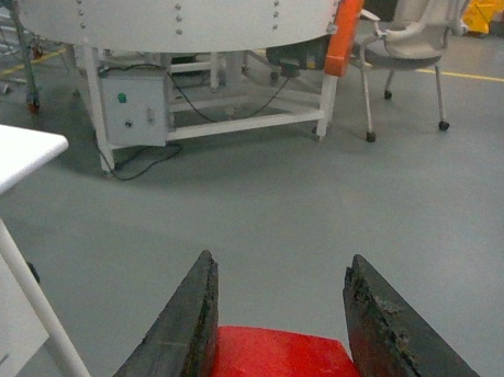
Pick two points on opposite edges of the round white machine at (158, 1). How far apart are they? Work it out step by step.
Actual size ≈ 135.6 cm
Edges: (18, 1), (338, 1)
Size in pixels = 338 - 18 = 320 px
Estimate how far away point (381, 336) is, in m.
0.08
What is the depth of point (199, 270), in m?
0.09
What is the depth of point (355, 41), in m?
2.43
